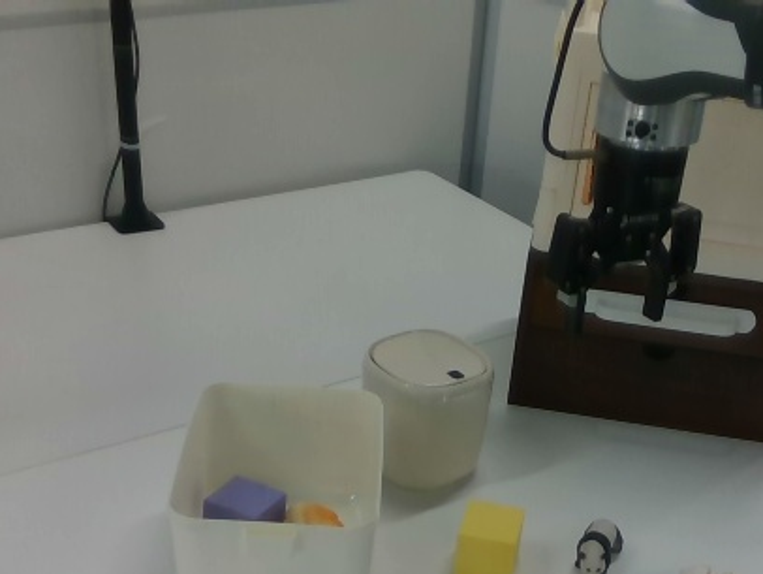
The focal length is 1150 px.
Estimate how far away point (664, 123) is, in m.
0.913
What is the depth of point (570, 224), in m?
0.961
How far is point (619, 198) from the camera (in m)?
0.954
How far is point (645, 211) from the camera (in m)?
0.955
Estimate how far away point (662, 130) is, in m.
0.916
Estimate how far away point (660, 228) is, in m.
1.002
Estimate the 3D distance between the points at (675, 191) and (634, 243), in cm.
6.0
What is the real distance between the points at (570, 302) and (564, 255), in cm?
4.8
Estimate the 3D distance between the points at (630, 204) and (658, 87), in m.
0.174
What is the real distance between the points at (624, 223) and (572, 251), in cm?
5.6
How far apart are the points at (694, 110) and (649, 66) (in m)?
0.154
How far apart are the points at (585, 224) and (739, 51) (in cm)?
25.7
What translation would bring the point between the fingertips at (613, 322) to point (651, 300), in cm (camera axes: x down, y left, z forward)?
-2.3, -3.7, 1.5
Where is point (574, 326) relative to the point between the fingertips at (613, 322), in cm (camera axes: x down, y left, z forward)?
0.7, 3.9, -3.0
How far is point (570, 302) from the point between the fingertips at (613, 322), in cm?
6.3
